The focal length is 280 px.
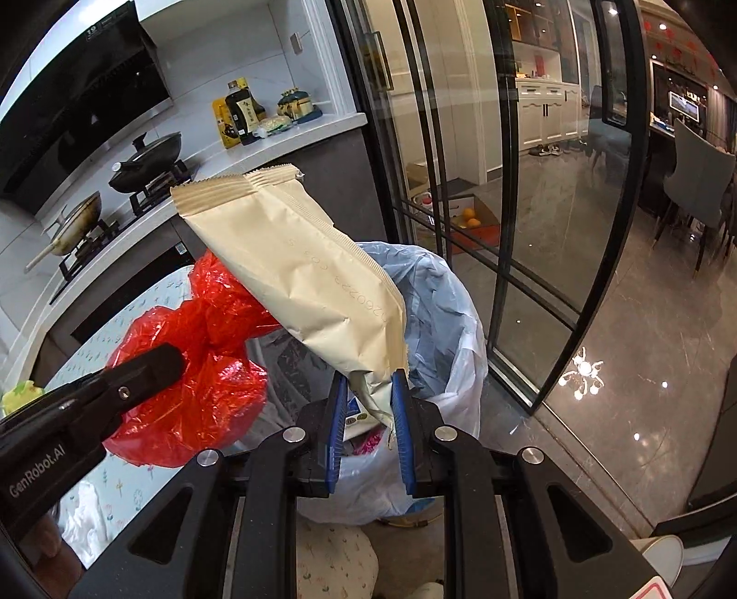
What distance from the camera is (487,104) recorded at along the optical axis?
40.6 cm

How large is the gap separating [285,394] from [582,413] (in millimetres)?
960

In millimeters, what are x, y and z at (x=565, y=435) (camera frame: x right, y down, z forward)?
(644, 414, 712)

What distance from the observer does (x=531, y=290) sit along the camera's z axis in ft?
1.975

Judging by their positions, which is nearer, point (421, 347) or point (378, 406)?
point (378, 406)

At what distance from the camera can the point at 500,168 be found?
489mm

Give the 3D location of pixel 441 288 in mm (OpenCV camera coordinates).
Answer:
(65, -20, 260)

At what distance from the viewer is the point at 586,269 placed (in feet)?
1.405

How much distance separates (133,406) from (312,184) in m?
0.827

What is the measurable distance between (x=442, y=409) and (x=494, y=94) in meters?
0.530

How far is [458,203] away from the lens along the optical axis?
0.689 metres

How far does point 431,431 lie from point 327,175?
2.808ft

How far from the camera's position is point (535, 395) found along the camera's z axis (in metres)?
0.778

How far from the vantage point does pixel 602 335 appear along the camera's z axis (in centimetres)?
90.4

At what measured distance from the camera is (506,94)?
348 mm

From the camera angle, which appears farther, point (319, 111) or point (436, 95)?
point (319, 111)

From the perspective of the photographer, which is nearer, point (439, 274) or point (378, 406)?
point (378, 406)

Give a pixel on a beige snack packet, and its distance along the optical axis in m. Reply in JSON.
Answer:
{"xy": [300, 272], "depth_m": 0.106}

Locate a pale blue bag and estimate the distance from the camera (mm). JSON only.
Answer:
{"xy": [452, 314], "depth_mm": 240}
